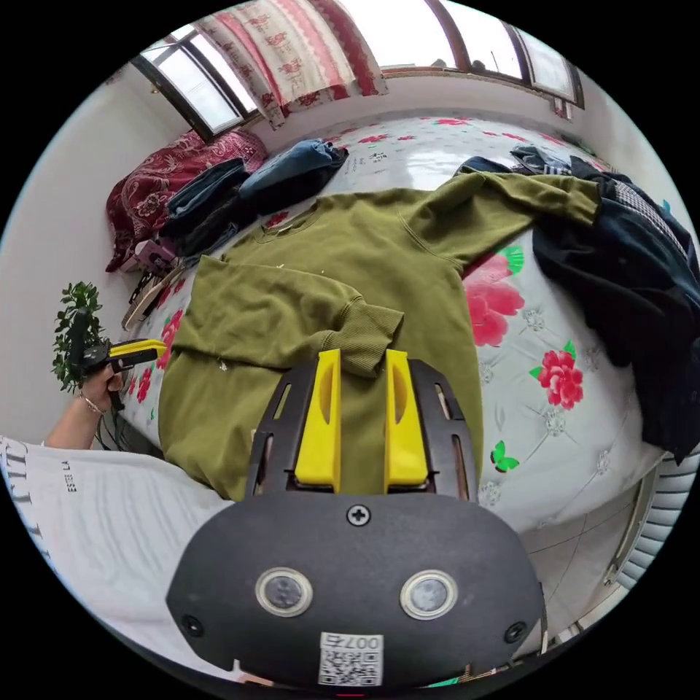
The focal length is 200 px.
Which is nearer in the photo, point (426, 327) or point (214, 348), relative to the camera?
point (426, 327)

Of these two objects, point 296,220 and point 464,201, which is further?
point 296,220

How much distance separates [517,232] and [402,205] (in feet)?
0.822

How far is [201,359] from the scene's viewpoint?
1.325 ft

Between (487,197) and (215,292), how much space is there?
27.93 inches

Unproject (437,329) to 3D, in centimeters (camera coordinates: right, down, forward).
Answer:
(11.5, -3.6, 25.6)

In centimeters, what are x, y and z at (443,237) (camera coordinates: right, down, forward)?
(16.4, -21.1, 30.4)

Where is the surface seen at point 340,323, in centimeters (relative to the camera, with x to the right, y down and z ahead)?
(-1.6, -4.9, 29.6)

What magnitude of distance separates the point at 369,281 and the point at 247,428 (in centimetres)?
29.4

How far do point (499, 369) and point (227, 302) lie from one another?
551 millimetres

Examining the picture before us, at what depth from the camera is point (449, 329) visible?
0.821ft

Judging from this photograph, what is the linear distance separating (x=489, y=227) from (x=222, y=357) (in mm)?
594

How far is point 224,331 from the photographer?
15.27 inches

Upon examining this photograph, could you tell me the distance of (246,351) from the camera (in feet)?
1.136

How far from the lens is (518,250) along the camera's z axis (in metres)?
0.268

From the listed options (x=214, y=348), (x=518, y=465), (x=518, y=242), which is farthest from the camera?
(x=214, y=348)

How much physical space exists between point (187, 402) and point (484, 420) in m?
0.554

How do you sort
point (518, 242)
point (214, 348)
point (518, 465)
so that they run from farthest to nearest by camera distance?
point (214, 348) → point (518, 242) → point (518, 465)

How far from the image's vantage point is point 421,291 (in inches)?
11.05

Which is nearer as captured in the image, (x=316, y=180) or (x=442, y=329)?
(x=442, y=329)

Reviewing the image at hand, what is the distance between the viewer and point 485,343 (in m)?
0.243

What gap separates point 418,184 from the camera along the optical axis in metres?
0.419

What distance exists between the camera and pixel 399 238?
321 mm
